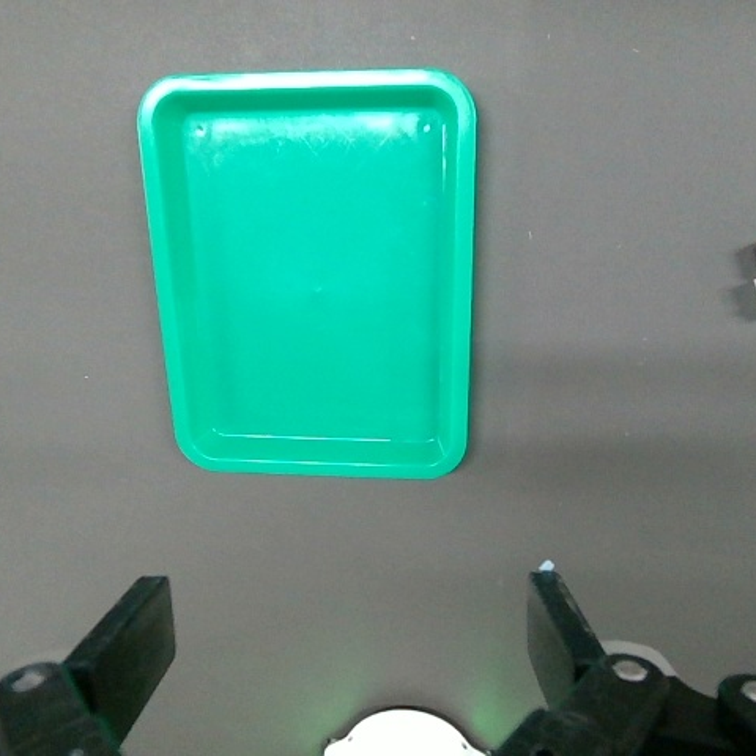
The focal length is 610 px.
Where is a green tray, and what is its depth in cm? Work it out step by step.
Pixel: (307, 266)
Edge pixels: (307, 73), (307, 474)
Size in pixels = 474 - 73 = 401 px
Physical size ≈ 33.4 cm
Distance = focal length × physical size / size in pixels = 610 × 33.4 / 401 = 50.8 cm
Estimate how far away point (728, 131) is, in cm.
46.0
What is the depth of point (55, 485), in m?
0.619
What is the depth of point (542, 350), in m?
0.526
